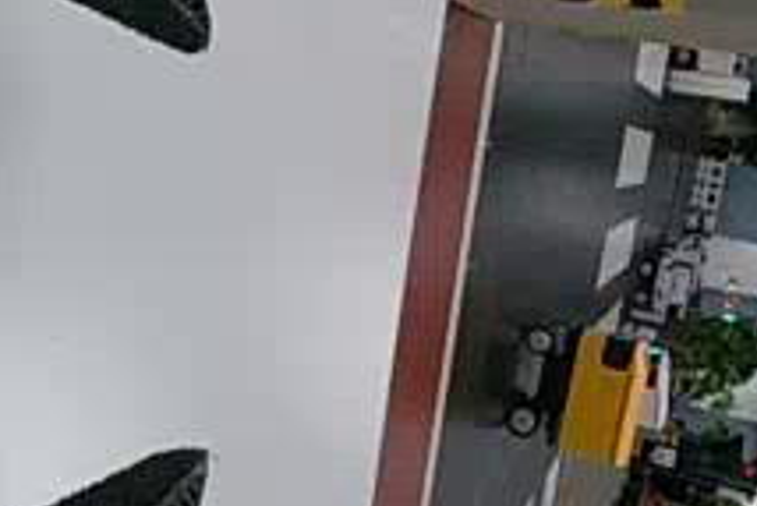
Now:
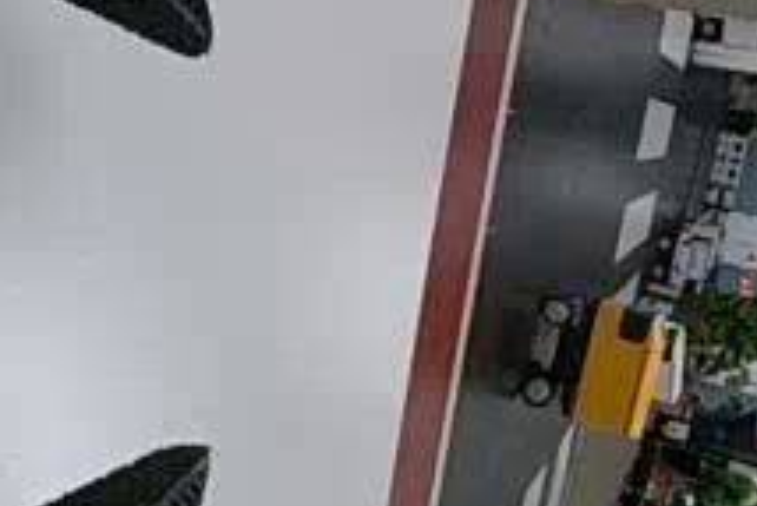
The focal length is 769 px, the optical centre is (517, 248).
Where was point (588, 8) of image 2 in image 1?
[563, 41]
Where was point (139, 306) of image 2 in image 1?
[116, 362]
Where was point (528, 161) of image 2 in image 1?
[507, 189]
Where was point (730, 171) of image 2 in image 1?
[709, 196]
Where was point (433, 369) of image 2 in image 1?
[416, 401]
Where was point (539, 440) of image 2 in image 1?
[525, 471]
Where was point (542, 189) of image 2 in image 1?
[523, 217]
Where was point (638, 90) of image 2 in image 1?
[616, 118]
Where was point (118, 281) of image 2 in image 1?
[95, 340]
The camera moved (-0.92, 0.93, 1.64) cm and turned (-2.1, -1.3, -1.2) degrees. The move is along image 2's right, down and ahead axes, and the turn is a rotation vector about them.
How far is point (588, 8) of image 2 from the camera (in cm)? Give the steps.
Match in image 1: (563, 41)
Lens distortion: small
Corrected for the turn = (563, 41) rotated by (2.1, 1.3, 1.2) degrees = (586, 11)
Parallax in y = 11 - 8 = 3 px, too small to triangulate
Depth by eye ≈ 421.8 cm
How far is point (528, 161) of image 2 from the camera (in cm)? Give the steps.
Match in image 1: (507, 189)
Lens distortion: small
Corrected for the turn = (507, 189) rotated by (2.1, 1.3, 1.2) degrees = (526, 161)
Parallax in x = 526 - 528 = -2 px, too small to triangulate
Depth by eye ≈ 386.8 cm
